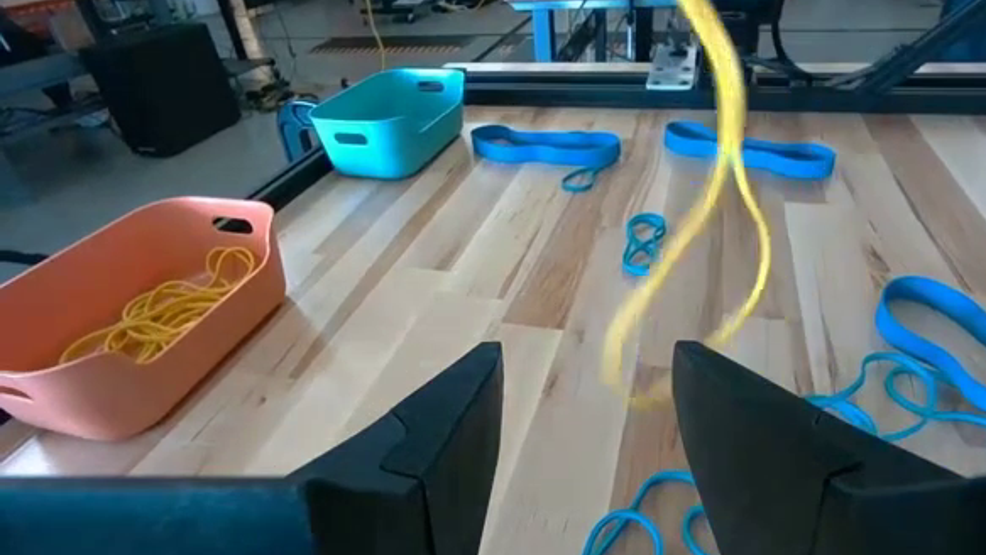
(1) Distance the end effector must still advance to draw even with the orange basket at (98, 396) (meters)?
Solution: 0.114 meters
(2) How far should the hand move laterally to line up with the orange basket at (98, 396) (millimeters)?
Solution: 212 millimeters to the left
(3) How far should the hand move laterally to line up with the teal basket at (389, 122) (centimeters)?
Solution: 14.1 centimeters to the left
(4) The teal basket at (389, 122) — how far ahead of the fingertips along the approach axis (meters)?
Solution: 0.377 meters
